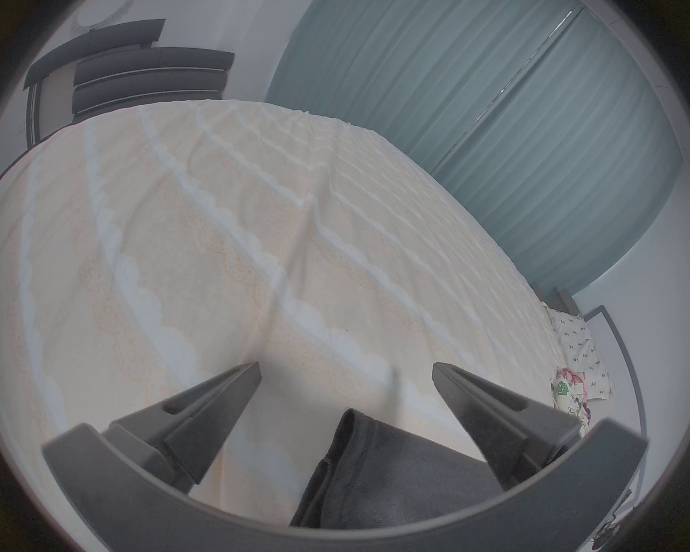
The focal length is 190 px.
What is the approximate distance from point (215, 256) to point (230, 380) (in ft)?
0.248

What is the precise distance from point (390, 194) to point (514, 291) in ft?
1.848

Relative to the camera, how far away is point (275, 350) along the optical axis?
0.089 metres

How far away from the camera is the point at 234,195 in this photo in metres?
0.141

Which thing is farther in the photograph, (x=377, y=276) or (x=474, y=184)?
(x=474, y=184)

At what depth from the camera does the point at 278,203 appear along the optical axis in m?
0.157

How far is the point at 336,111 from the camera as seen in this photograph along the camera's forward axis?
46.69 inches

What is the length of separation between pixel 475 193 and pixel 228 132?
1471 millimetres

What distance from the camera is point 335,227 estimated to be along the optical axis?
0.575ft

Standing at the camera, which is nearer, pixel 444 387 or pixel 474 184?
pixel 444 387

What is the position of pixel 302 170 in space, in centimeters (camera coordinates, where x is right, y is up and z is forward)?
(-5.3, 13.2, 21.4)

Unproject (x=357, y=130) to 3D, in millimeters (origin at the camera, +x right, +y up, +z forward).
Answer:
(49, 571, 628)

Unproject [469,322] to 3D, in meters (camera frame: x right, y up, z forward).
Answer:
(0.162, -0.061, 0.214)

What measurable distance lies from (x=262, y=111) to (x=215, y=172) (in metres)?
0.260

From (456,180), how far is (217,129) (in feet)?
4.686

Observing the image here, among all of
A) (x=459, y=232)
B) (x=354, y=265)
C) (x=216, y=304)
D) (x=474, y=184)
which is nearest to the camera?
(x=216, y=304)

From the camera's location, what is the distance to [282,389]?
80mm

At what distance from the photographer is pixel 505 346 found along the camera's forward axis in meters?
0.241

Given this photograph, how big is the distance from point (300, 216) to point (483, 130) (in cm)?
148.0

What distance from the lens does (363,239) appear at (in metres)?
0.189

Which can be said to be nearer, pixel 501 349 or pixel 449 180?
pixel 501 349

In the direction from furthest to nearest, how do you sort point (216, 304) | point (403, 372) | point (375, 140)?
point (375, 140)
point (403, 372)
point (216, 304)

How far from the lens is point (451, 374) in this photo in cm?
7.6
